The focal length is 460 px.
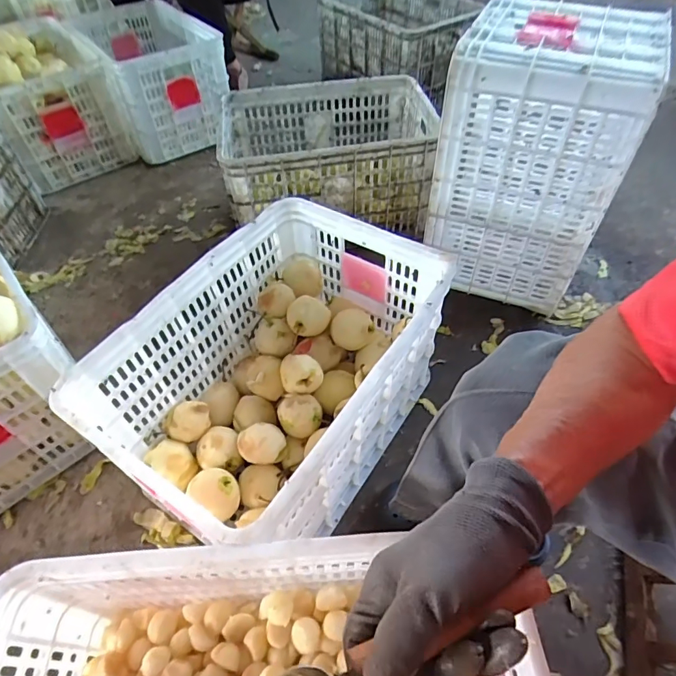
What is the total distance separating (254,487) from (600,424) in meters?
0.562

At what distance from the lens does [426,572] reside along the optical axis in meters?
0.241

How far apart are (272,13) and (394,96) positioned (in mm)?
1383

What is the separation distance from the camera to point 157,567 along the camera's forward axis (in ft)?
1.587

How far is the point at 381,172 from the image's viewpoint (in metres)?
1.092

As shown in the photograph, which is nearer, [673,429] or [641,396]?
[641,396]

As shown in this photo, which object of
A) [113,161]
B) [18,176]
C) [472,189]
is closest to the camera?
[472,189]

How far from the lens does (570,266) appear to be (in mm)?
902

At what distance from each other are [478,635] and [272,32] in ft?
8.936

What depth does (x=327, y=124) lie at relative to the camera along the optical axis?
1.286 metres

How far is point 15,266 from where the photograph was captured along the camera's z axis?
3.983 feet

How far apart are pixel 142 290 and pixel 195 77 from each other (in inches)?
31.27

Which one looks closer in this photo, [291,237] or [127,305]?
[291,237]

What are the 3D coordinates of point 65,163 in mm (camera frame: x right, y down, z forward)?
(-848, -544, 1427)

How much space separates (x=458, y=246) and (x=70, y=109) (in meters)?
1.221

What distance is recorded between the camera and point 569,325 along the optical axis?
3.356ft

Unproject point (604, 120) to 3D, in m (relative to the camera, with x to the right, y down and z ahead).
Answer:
(0.401, -0.327, 0.689)

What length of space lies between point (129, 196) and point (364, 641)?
1461 millimetres

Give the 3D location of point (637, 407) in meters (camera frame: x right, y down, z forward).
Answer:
(0.211, 0.049, 0.323)

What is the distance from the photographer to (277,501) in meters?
0.500

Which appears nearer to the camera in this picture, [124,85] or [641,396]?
[641,396]

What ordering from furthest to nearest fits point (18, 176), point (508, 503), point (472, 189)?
point (18, 176) → point (472, 189) → point (508, 503)

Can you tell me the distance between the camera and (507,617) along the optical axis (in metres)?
0.243
